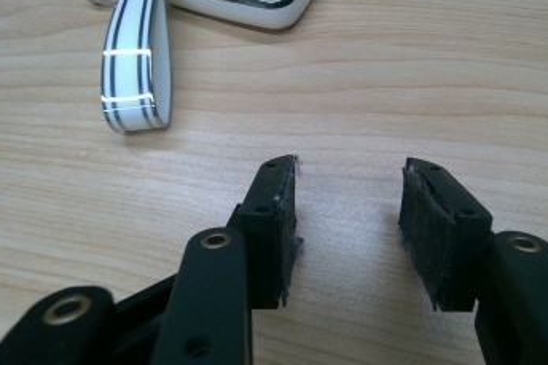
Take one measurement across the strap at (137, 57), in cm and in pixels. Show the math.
Real span ≈ 2.4 cm
Edges: (102, 57), (169, 57)
Span in pixels = 169 - 102 = 67 px
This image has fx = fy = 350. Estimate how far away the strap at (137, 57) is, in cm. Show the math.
Distance = focal length * real span / span in pixels = 350 * 2.4 / 67 = 12.5 cm
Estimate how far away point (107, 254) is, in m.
0.105
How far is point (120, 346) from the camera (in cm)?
5.7
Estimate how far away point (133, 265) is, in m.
0.103
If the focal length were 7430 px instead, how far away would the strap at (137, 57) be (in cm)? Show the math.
Distance = focal length * real span / span in pixels = 7430 * 2.4 / 67 = 266.1 cm
